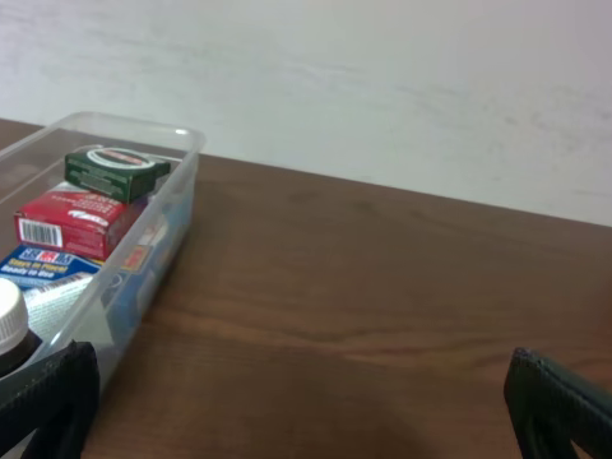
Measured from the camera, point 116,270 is 0.234 meters away.
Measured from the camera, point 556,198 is 0.626 meters away.
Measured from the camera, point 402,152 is 0.598 meters away.
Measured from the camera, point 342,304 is 0.380 meters away.
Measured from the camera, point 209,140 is 0.601 meters away.
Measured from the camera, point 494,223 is 0.582 meters away.
